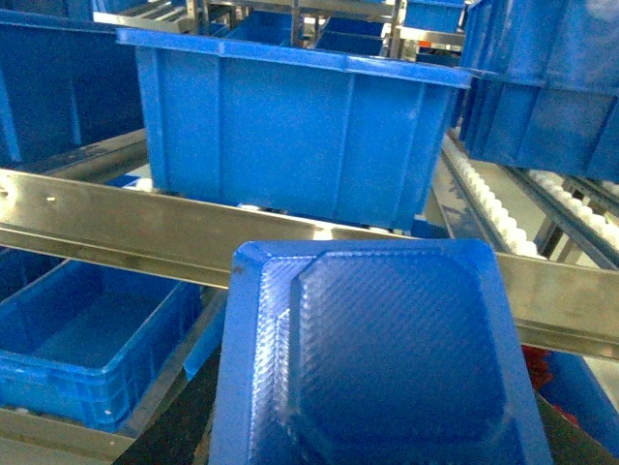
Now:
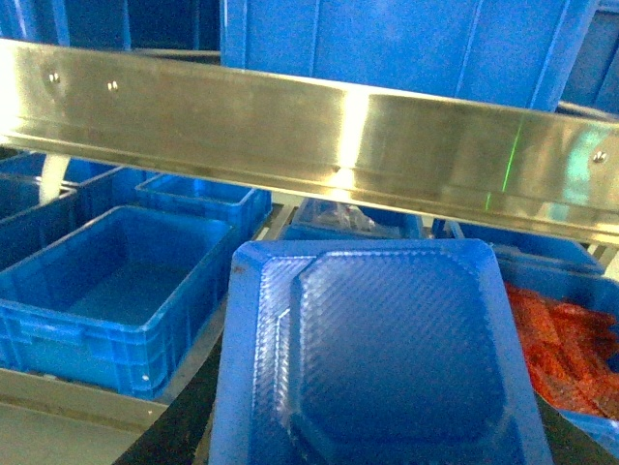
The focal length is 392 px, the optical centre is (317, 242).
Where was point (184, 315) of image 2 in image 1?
[146, 352]
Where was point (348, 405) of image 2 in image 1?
on the gripper
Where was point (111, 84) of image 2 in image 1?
[49, 197]
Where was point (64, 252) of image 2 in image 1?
[39, 291]
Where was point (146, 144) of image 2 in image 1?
[82, 242]
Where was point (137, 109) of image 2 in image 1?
[73, 217]
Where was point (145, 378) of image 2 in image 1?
[107, 412]
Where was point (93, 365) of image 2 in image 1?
[60, 401]
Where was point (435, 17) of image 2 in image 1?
[313, 145]
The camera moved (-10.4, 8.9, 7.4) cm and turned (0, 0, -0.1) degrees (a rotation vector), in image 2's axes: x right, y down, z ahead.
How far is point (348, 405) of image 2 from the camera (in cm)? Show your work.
In image 1: it moves with the camera, so can't triangulate
Depth by eye ≈ 6.1 cm
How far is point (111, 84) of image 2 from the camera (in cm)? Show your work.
In image 1: (49, 197)
Lens distortion: small
Corrected for the turn = (49, 197) rotated by (0, 0, 0.1) degrees = (49, 197)
Shift in y = 197 − 84 = 113 px
Pixels from centre = 197 − 242 = -45 px
Depth = (focal length × move down − pixels from centre × move ahead) / shift = (392 × 8.9 − (-45) × 7.4) / 113 = (3488.8 − (-333)) / 113 = 3821.8 / 113 = 33.8 cm
